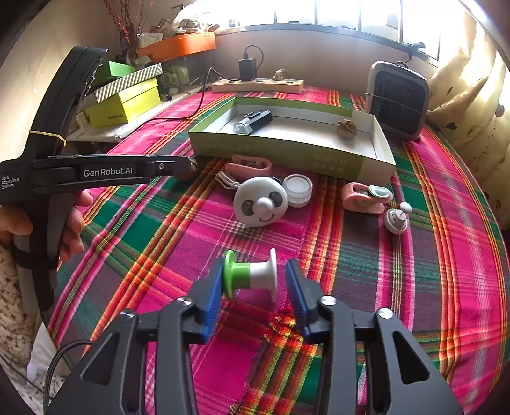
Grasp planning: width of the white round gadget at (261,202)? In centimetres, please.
4.5 cm.

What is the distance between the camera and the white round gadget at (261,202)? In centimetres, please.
15.2 cm.

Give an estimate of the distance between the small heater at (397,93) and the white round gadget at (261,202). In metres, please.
0.309 m.

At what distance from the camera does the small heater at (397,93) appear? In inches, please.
8.4 in.

